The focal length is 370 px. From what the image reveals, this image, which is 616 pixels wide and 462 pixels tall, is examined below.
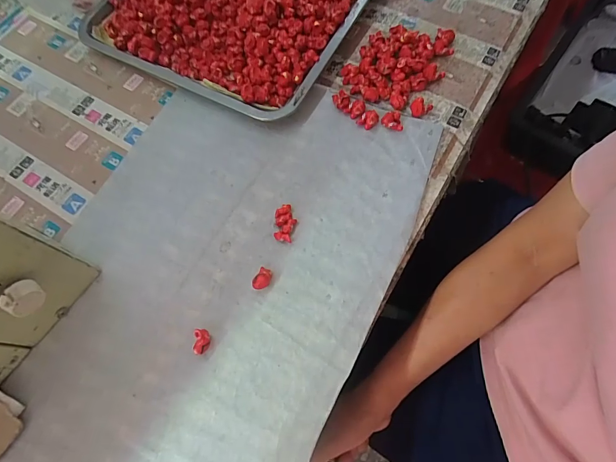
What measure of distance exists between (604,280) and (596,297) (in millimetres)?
14

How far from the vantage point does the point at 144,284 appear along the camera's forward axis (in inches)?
13.77

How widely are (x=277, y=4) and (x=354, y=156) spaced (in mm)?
216

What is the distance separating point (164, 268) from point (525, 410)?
36.8cm

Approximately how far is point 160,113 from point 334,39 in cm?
21.6

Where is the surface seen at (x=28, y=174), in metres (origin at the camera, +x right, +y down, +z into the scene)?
(-0.305, -0.062, 0.404)

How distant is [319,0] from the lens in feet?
1.45

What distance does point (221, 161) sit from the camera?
1.291ft

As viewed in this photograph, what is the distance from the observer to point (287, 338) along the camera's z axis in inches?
12.70

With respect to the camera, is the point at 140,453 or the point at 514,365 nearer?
the point at 140,453

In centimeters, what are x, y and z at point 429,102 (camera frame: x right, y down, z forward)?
(13.5, -14.3, 40.8)

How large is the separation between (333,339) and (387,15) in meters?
0.39

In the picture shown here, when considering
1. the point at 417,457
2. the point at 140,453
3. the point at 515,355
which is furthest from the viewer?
the point at 417,457

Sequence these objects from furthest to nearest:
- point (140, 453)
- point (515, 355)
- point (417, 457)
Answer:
point (417, 457), point (515, 355), point (140, 453)

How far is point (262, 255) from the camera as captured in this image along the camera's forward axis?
353mm

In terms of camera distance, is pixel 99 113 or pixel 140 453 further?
pixel 99 113

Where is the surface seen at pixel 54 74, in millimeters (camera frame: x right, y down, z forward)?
(-314, -194, 456)

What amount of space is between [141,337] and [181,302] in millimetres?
45

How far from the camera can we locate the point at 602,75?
0.71 metres

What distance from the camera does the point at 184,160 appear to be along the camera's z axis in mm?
399

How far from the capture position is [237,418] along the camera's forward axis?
0.987 feet

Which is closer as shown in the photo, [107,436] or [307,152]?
[107,436]

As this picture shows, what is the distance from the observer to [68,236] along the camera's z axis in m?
0.38
